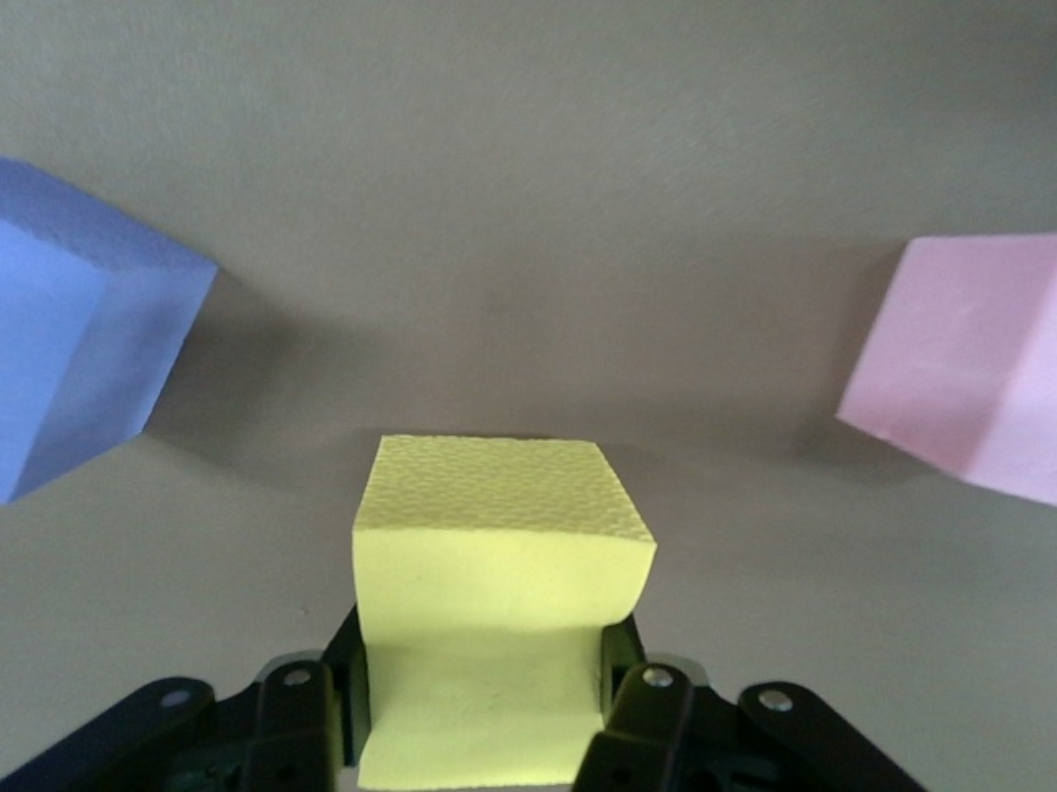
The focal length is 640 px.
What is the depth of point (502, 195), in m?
0.189
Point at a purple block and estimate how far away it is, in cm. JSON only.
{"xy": [101, 292], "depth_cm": 13.2}
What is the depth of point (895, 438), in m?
0.185
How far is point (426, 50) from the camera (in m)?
0.178
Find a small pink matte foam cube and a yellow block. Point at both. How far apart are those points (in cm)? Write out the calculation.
Small pink matte foam cube: pixel (952, 383), depth ~ 17.0 cm
Yellow block: pixel (501, 548), depth ~ 12.2 cm
Offset in the image plane ~ 12.3 cm
Depth offset = 17.0 - 12.2 = 4.8 cm
Straight-line distance = sqrt(offset in the image plane**2 + depth offset**2) = sqrt(12.3**2 + 4.8**2) = 13.2 cm
